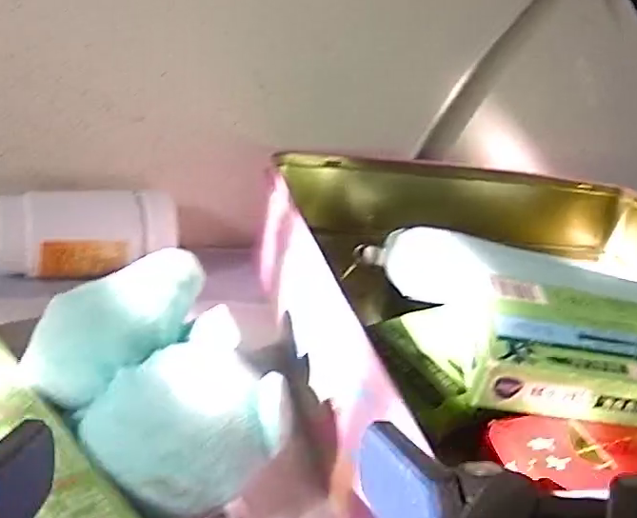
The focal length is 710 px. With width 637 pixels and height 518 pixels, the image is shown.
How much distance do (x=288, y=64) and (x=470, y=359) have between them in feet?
0.694

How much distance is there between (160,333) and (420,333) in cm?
15.3

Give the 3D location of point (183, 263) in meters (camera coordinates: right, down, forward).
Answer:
(-0.055, 0.002, 0.287)

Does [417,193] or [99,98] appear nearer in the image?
[99,98]

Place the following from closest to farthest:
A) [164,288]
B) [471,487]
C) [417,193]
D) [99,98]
[471,487] < [164,288] < [99,98] < [417,193]

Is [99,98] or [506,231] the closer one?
[99,98]

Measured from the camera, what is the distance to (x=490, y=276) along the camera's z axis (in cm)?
36.6

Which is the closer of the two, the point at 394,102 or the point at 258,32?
the point at 258,32

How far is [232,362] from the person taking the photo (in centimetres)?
25.5

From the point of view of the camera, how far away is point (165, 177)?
434mm

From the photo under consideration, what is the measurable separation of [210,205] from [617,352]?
26.6cm

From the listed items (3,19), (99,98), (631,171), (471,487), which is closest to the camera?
(471,487)

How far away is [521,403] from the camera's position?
0.312m

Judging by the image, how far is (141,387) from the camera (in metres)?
0.237

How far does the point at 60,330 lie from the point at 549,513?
0.675 ft

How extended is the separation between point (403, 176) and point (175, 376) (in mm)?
277

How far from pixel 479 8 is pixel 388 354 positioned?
0.248 meters

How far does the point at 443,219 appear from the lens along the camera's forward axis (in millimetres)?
504

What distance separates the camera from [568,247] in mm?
546

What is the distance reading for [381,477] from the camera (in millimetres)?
130

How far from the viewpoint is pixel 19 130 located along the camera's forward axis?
0.387 m

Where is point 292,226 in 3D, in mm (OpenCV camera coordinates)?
(-13, -17, 363)

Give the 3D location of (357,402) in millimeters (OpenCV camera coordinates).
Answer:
(15, 53, 261)
